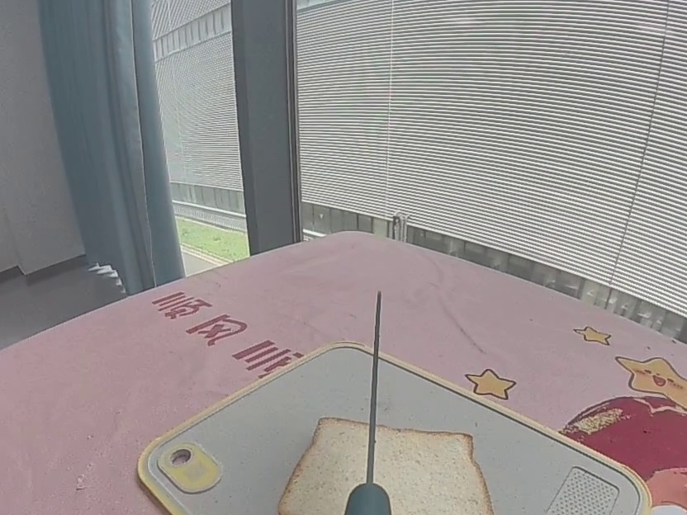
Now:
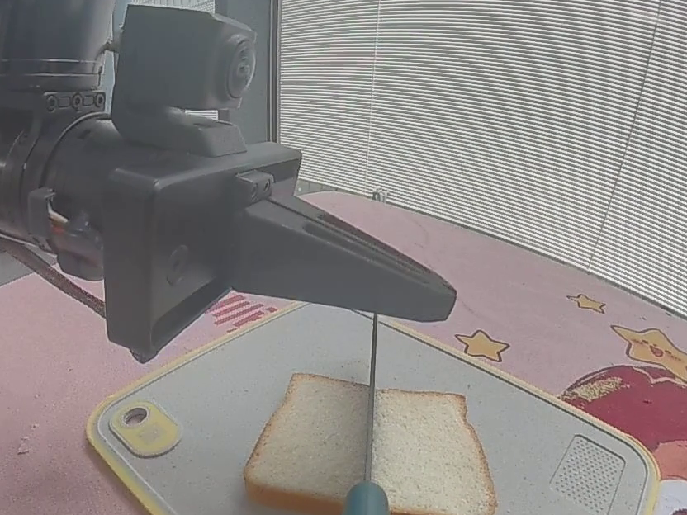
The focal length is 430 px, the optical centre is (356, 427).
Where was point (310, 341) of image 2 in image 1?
[333, 385]
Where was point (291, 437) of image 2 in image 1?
[317, 475]
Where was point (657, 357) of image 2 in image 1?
[659, 386]
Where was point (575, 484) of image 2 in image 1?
[570, 513]
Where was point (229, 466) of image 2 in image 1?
[265, 501]
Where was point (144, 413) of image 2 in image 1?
[189, 453]
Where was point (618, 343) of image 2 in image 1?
[621, 375]
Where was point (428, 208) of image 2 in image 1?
[446, 239]
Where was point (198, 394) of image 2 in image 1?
[235, 436]
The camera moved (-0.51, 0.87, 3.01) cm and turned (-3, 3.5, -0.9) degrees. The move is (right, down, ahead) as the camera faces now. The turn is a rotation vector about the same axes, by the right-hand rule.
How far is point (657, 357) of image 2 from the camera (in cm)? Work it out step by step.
Match in image 1: (659, 386)
Lens distortion: too large to triangulate
Depth ≈ 30.0 cm
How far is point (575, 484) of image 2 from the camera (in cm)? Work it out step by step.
Match in image 1: (570, 513)
Lens distortion: too large to triangulate
Depth ≈ 19.5 cm
